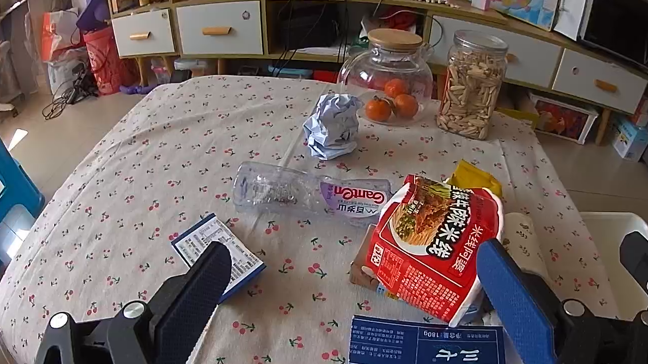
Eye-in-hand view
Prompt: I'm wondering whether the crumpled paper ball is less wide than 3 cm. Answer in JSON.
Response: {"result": false}

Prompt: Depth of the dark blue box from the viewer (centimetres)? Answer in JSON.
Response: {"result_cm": 16.4}

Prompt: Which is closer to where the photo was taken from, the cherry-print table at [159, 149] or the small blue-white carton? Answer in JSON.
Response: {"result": "small blue-white carton"}

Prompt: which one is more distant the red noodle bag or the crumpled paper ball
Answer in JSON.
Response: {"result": "crumpled paper ball"}

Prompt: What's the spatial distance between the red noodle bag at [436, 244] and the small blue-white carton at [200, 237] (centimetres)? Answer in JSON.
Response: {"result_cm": 21.7}

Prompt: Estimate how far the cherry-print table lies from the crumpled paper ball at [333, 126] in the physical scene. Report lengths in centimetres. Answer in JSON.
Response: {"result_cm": 26.7}

